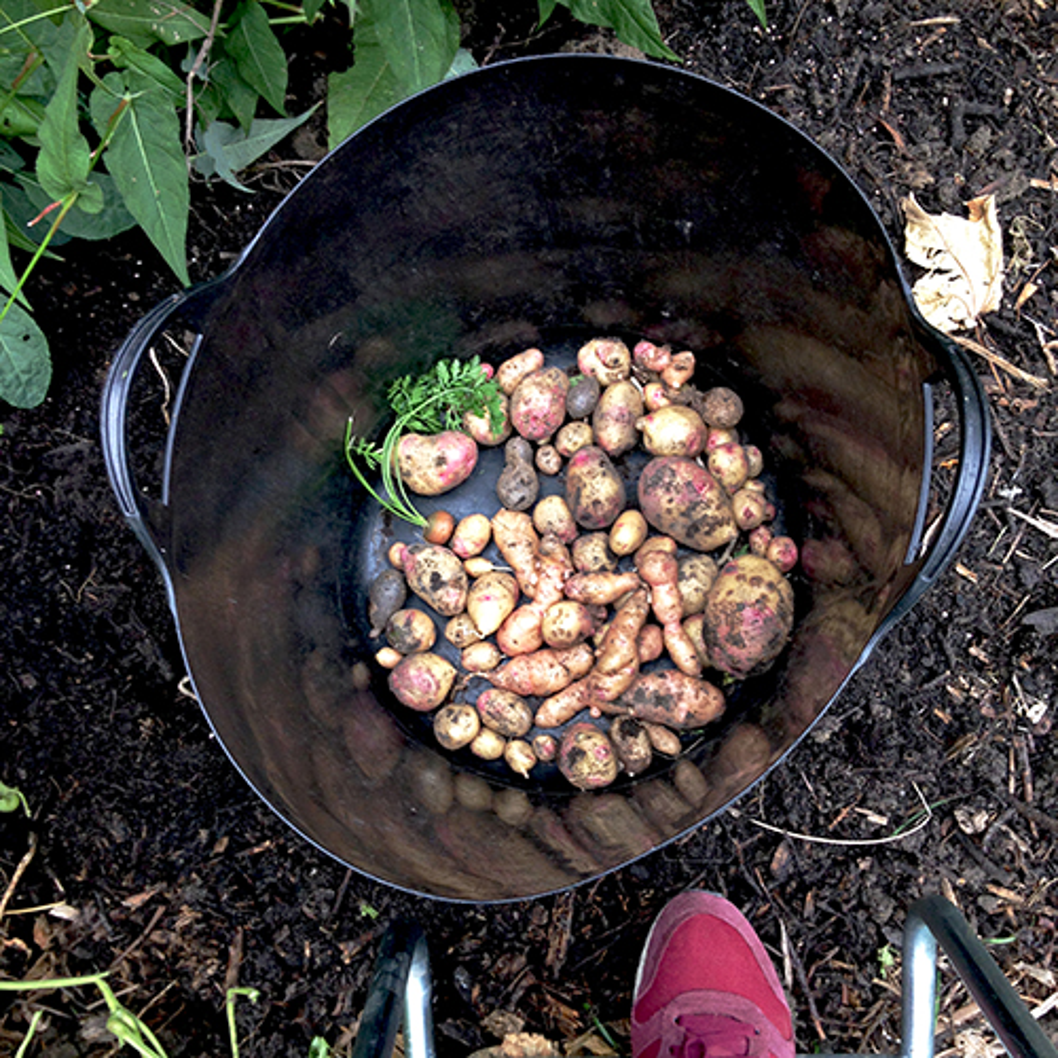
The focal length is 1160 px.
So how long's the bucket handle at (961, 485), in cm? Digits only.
15
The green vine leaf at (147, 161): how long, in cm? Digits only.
11
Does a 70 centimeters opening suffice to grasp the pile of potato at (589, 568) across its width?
Yes
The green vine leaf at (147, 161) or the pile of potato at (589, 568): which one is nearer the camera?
green vine leaf
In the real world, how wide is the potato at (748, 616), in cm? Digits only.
5
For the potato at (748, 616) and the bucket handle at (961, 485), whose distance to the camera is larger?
potato
